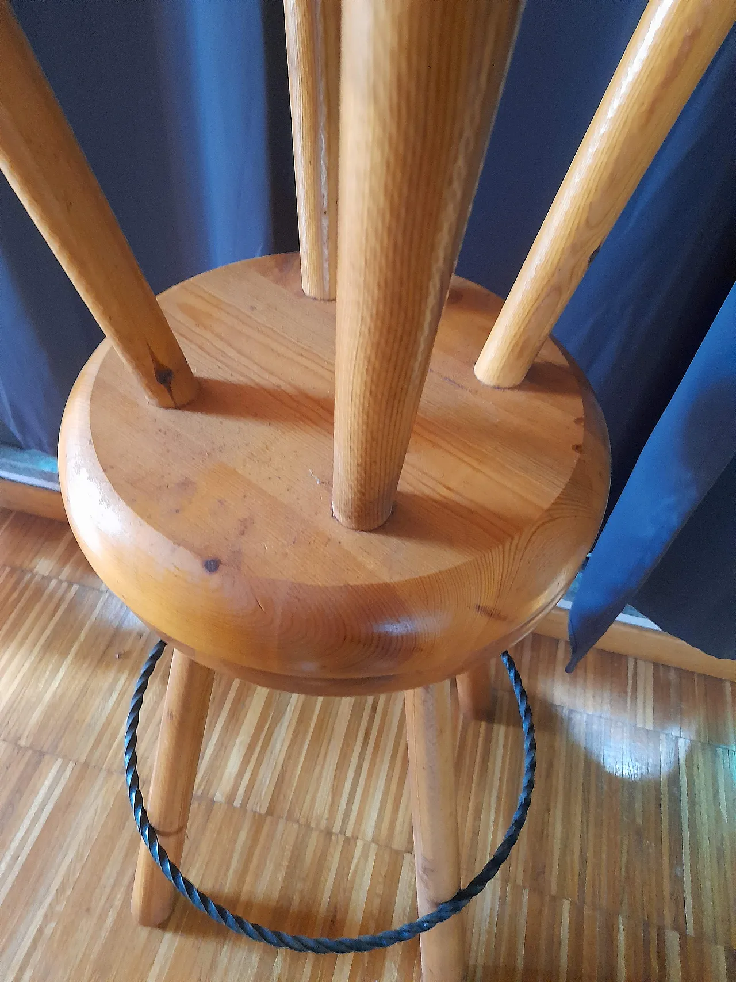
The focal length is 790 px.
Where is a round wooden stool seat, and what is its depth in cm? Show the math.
Location: (271, 515)
Endpoints: (59, 459), (597, 526)
Size in pixels = sqrt((597 - 59)**2 + (526 - 459)**2) = 542 px
True size ~ 34.9 cm
Distance from the camera = focal length * true size / size in pixels = 790 * 34.9 / 542 = 50.9 cm
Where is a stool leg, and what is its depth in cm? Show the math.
Location: (172, 784)
Endpoints: (148, 925), (194, 662)
Size in pixels = sqrt((194 - 148)**2 + (925 - 662)**2) = 267 px
True size ~ 26.6 cm
Distance from the camera = focal length * true size / size in pixels = 790 * 26.6 / 267 = 78.7 cm
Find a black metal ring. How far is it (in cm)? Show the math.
Location: (327, 942)
Endpoints: (141, 836), (512, 844)
Size in pixels = sqrt((512 - 141)**2 + (844 - 836)**2) = 371 px
True size ~ 34.4 cm
Distance from the camera = focal length * true size / size in pixels = 790 * 34.4 / 371 = 73.3 cm
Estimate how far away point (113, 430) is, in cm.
53.4
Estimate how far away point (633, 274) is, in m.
0.76
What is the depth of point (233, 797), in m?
1.03
